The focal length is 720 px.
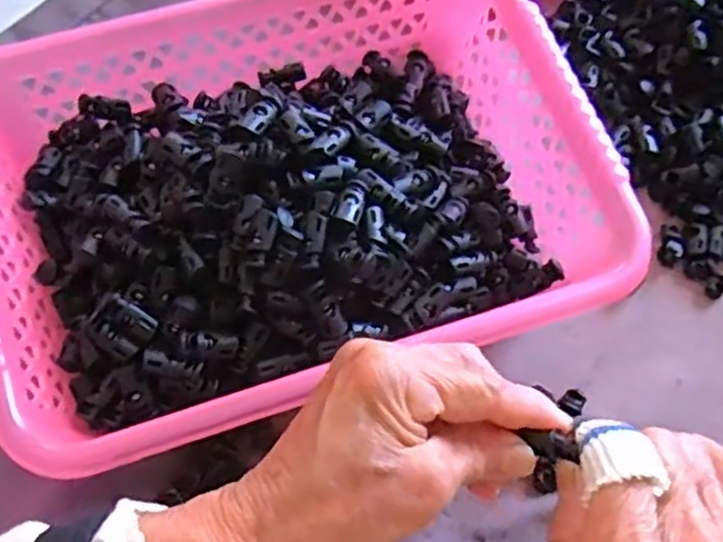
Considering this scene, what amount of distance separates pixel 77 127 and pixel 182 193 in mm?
101

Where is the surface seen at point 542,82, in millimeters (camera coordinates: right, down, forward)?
(94, -98, 383)

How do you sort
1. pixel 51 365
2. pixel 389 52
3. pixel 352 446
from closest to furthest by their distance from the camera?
pixel 352 446 → pixel 51 365 → pixel 389 52

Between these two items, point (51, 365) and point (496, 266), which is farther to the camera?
point (496, 266)

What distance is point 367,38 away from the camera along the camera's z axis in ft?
1.395

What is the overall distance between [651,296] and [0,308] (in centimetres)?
34.4

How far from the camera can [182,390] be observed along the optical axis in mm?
329

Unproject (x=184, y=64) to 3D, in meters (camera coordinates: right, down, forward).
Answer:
(-0.099, -0.114, 0.395)

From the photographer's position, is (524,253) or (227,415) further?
(524,253)

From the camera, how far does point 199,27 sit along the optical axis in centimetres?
38.3

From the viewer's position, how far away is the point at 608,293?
340 mm

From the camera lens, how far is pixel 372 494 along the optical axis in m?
0.228

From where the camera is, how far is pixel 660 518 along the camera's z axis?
0.231m

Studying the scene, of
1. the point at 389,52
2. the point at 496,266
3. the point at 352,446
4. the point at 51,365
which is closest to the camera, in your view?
the point at 352,446

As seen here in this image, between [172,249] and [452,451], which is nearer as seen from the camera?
[452,451]

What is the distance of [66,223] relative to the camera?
1.178 ft

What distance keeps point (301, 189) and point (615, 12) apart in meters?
0.269

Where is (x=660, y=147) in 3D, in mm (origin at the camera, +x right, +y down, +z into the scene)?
(176, -73, 438)

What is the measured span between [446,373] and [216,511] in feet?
0.298

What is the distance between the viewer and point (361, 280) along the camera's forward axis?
0.338 m

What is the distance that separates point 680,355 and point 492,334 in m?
0.143

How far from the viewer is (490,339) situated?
0.326 m
